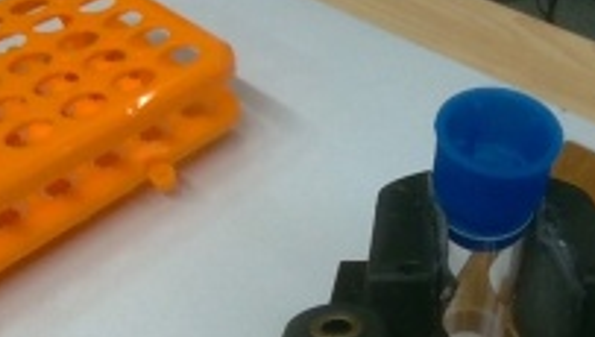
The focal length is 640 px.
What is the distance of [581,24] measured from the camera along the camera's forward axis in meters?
1.473

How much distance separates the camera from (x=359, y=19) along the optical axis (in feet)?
1.403

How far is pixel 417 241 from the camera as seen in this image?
0.246 ft

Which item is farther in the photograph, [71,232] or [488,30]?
[488,30]

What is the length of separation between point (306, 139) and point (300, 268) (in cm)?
7.8

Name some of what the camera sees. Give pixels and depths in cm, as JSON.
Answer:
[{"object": "blue-capped test tube", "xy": [496, 177], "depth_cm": 6.5}]

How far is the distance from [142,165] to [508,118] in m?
0.234

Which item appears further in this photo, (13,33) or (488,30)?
(488,30)

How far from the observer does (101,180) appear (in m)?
0.280

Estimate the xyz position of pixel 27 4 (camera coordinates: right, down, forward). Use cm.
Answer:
(-12.8, -8.0, 34.2)

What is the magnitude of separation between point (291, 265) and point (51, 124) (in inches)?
4.24

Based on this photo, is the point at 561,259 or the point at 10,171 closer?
the point at 561,259

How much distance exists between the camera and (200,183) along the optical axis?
0.993 ft

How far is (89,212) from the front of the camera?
10.90 inches

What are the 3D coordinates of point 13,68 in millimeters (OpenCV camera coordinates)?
(-120, -43, 303)

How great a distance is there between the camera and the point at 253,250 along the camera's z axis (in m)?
0.270

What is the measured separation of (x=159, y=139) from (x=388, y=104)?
113mm

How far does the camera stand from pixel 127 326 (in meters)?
0.251
